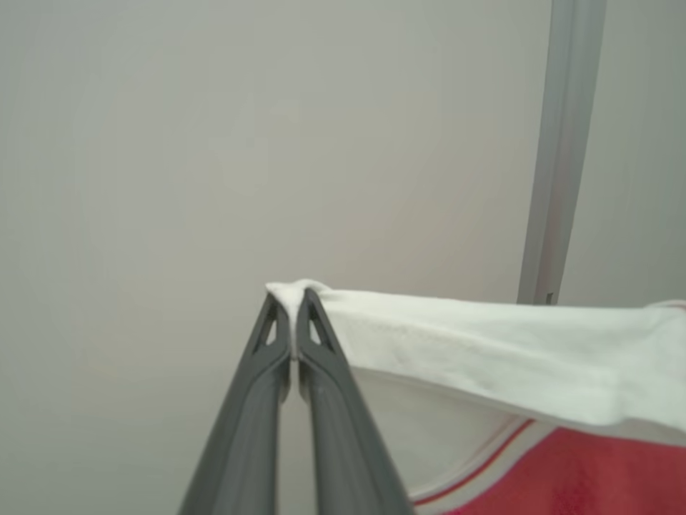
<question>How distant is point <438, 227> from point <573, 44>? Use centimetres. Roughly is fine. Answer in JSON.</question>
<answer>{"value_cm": 21}</answer>
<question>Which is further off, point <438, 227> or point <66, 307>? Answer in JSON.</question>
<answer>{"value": "point <438, 227>"}</answer>
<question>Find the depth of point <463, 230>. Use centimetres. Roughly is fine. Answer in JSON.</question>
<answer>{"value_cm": 36}</answer>
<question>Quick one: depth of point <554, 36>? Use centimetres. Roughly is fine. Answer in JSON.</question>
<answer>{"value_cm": 33}</answer>
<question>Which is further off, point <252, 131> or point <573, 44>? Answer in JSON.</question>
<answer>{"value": "point <573, 44>"}</answer>
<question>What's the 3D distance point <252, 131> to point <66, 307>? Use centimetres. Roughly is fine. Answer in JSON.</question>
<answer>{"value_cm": 21}</answer>
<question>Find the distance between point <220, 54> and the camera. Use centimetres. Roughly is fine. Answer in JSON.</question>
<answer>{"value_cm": 25}</answer>
